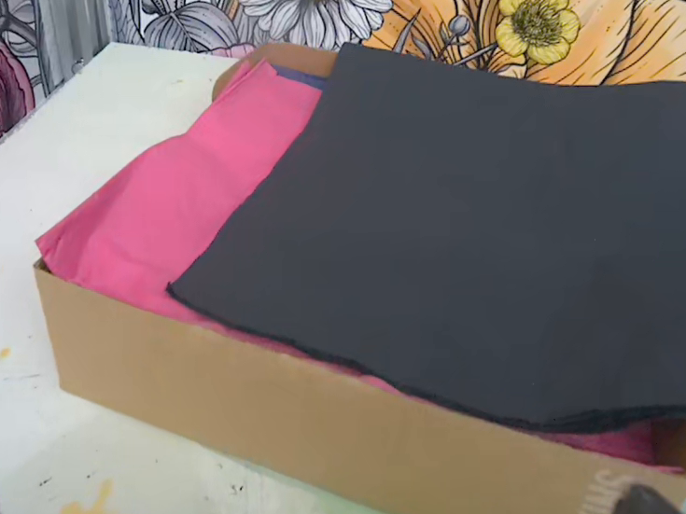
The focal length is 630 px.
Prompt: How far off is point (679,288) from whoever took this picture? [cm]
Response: approx. 22.1 cm

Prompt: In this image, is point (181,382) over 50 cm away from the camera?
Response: nope

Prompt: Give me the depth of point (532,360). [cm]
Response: approx. 20.6 cm

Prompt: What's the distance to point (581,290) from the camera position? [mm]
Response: approx. 227 mm

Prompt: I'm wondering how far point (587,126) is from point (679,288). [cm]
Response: approx. 10.0 cm

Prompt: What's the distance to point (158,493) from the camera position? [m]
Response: approx. 0.220 m

